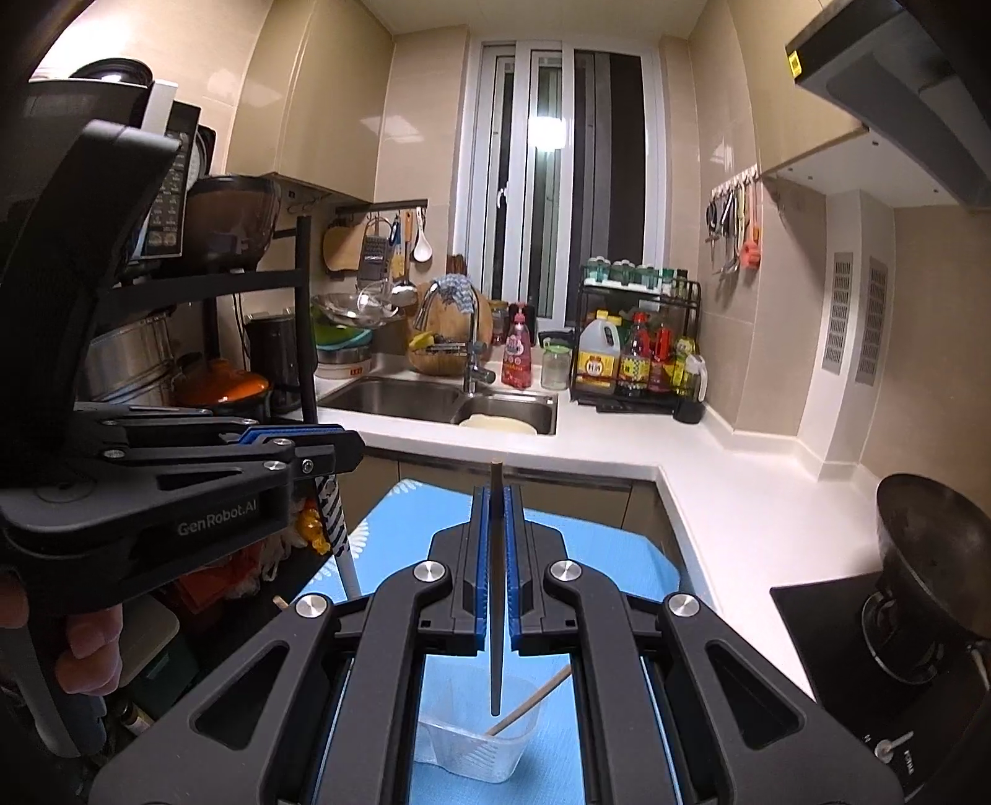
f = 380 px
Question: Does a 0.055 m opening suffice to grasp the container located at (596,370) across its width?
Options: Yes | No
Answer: No

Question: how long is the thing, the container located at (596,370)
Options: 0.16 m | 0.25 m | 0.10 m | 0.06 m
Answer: 0.25 m

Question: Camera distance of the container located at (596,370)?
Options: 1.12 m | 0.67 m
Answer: 1.12 m

